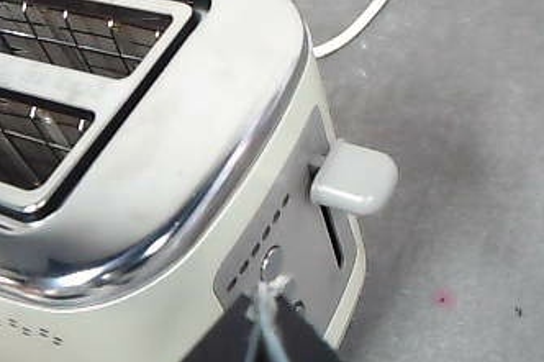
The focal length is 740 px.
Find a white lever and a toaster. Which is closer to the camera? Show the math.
White lever: pixel (356, 179), depth ≈ 27.0 cm
Toaster: pixel (156, 176), depth ≈ 23.1 cm
Depths: 23.1 < 27.0
Answer: toaster
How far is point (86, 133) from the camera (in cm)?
24.8
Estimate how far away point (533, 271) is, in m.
0.38
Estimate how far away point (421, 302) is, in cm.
38.1
